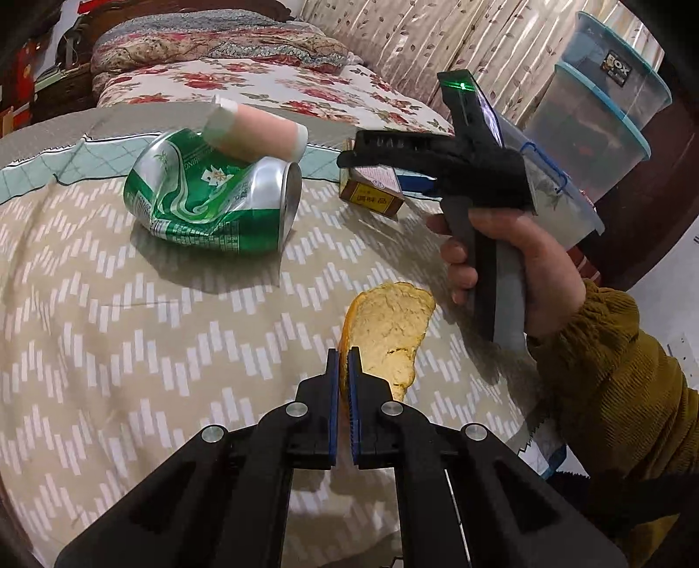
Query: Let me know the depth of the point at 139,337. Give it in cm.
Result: 10.4 centimeters
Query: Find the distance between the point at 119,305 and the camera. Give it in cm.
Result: 10.5 centimeters
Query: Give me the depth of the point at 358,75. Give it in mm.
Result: 1131 millimeters
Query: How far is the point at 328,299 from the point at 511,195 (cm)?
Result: 14.1 centimeters
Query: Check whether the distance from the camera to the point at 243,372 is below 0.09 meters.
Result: No
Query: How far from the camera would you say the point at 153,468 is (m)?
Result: 0.075 meters
